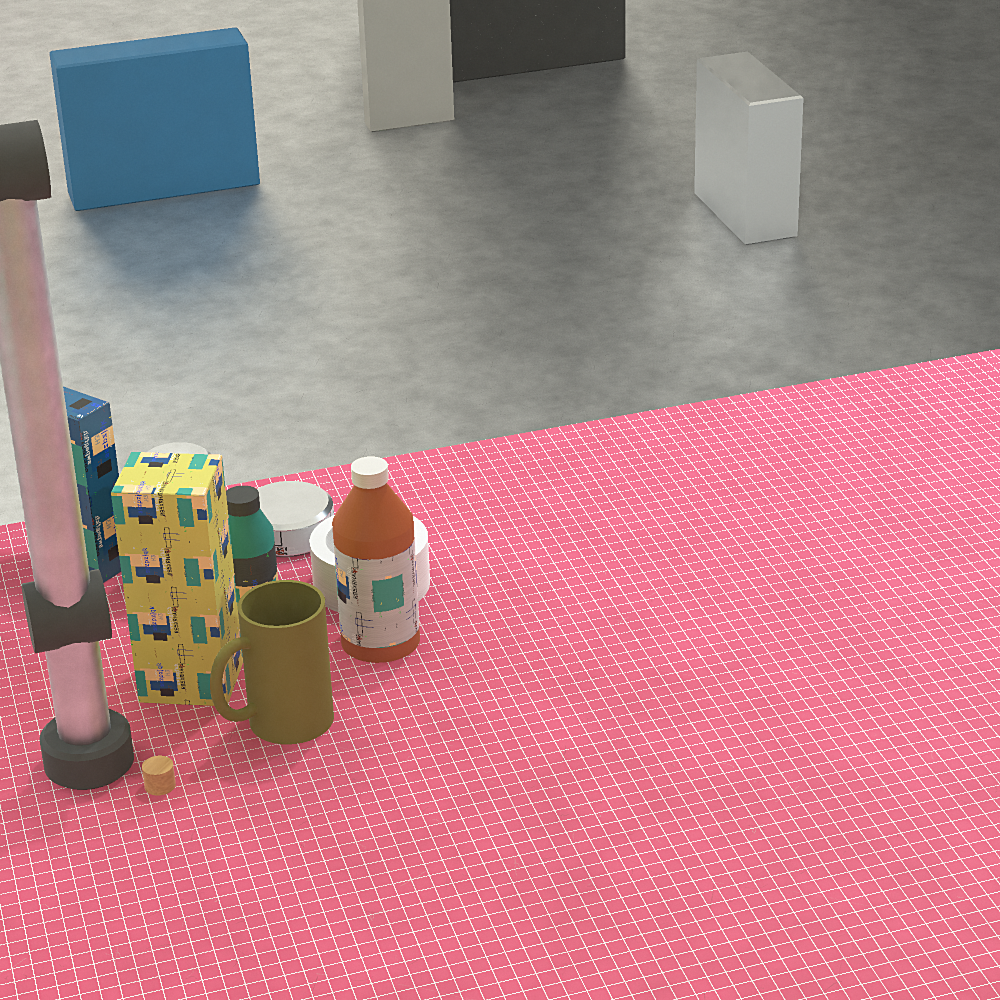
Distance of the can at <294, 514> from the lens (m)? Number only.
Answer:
2.07
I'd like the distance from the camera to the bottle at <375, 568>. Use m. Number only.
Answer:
1.88
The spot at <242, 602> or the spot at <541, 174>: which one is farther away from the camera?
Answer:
spot at <541, 174>
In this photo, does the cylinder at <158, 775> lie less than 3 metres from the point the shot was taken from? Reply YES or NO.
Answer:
YES.
